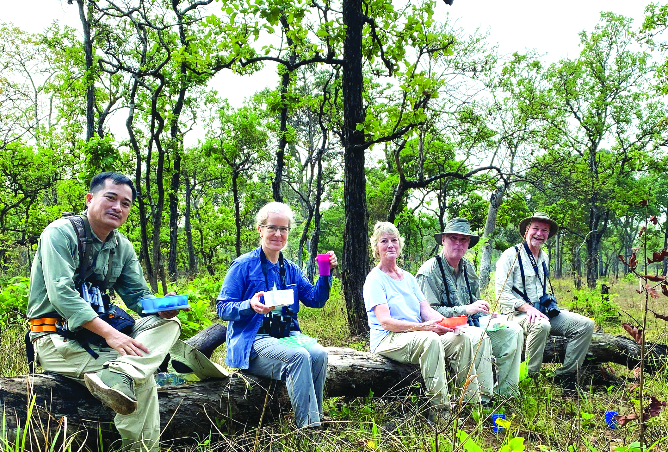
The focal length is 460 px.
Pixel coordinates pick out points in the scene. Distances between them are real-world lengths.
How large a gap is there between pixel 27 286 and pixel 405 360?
4752 millimetres

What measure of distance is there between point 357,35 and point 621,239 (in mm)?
43200

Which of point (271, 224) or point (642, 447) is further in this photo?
point (271, 224)

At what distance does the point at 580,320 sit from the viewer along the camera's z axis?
458 cm

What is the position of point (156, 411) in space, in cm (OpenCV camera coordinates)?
(-105, 110, 269)

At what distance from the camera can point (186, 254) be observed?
2864cm

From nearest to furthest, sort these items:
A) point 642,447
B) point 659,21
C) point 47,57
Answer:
1. point 642,447
2. point 659,21
3. point 47,57

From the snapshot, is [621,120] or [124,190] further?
[621,120]

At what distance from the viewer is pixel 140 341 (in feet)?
9.35

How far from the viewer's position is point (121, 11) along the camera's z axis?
1240cm

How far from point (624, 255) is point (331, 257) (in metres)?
2.03

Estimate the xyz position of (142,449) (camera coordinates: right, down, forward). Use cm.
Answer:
(-109, 128, 259)

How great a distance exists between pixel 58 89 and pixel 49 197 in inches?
251

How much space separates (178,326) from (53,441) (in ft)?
3.04

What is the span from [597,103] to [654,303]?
13.8 m

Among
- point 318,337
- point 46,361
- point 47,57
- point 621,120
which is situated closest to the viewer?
point 46,361

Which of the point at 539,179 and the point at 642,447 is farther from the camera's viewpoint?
the point at 539,179

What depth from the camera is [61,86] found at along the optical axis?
53.2ft

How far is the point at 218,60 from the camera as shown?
7.65 meters

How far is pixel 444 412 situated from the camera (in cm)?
321

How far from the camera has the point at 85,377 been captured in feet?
8.23

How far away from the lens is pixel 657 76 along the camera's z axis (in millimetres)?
13778

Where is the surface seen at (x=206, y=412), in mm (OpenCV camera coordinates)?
(-840, 1234, 2990)
